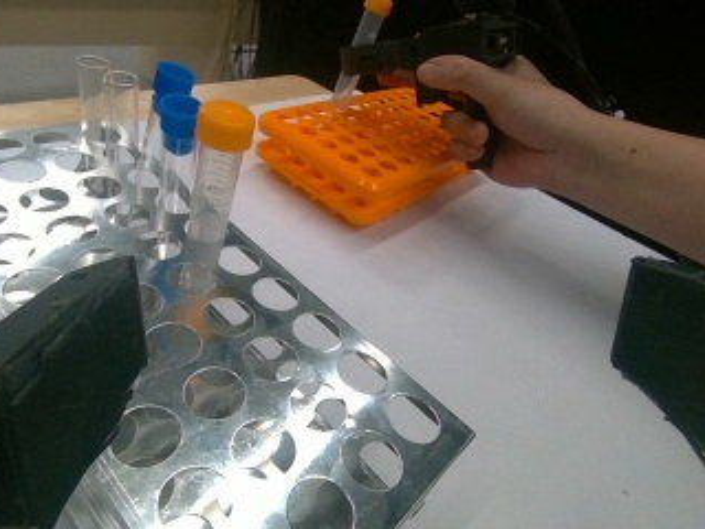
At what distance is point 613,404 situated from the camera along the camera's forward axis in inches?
12.21

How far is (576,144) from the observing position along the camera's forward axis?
342 mm

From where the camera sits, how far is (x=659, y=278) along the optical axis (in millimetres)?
84

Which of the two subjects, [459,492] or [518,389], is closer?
[459,492]

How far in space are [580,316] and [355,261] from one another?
0.18 metres

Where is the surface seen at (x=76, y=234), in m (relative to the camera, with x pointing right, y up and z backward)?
(-0.108, 0.012, -0.181)

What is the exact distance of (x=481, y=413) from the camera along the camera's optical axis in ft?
0.90

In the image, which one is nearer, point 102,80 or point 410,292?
point 102,80

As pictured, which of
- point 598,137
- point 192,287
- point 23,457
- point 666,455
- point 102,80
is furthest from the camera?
point 598,137

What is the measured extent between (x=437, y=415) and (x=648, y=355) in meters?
0.09

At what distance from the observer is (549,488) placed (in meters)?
0.25

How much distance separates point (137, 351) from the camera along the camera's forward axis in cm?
8.3

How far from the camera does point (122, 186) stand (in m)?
0.21

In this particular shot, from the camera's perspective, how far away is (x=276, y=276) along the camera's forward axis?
19.7 centimetres

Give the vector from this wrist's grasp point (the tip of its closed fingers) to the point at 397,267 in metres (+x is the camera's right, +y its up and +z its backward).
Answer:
(0.029, 0.000, -0.246)

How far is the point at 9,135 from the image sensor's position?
0.714 ft

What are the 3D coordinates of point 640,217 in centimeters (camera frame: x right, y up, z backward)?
(20.1, 3.3, -34.4)

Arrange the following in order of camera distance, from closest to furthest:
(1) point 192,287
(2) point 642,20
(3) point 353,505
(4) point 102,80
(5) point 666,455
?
(3) point 353,505
(1) point 192,287
(4) point 102,80
(5) point 666,455
(2) point 642,20

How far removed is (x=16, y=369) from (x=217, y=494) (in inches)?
3.26

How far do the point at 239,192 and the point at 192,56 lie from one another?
1.61m

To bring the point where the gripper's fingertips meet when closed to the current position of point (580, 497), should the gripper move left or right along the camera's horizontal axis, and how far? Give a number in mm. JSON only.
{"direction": "right", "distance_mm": 112}

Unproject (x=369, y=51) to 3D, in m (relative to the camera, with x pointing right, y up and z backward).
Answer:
(0.013, 0.173, -0.390)

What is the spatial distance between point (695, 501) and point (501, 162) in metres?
0.25

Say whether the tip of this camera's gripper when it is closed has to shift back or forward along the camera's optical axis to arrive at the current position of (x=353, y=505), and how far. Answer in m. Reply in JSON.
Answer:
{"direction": "forward", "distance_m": 0.021}

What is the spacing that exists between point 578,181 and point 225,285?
0.28 meters

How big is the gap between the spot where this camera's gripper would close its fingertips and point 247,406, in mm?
65
